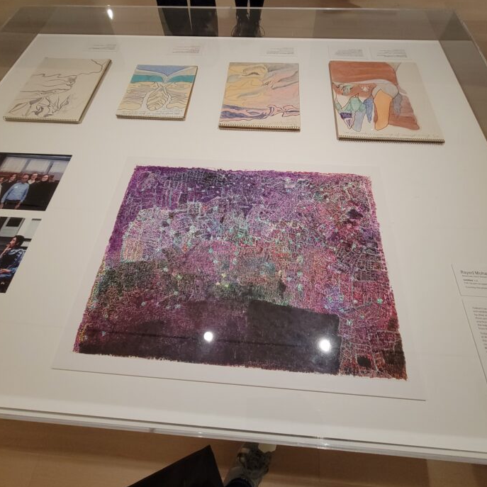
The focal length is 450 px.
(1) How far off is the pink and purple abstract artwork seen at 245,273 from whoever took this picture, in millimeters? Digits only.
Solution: 874
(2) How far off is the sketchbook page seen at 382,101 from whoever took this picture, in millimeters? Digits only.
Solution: 1134
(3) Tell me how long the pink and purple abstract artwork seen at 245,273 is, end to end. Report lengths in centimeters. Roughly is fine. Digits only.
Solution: 55
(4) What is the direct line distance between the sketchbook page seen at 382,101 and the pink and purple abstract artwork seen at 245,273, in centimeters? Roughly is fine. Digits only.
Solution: 59
